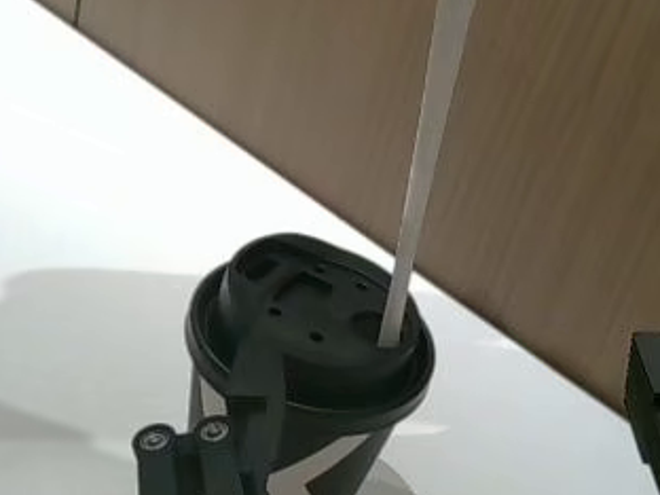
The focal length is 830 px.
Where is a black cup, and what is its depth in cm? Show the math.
Pixel: (284, 318)
Edge pixels: (187, 318), (379, 449)
Span in pixels = √((379 - 187)² + (449 - 318)²) = 232 px
Actual span ≈ 8.1 cm
Depth = focal length × actual span / span in pixels = 830 × 8.1 / 232 = 29.0 cm
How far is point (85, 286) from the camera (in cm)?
42.6
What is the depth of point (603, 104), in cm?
43.5
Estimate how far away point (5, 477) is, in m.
0.317
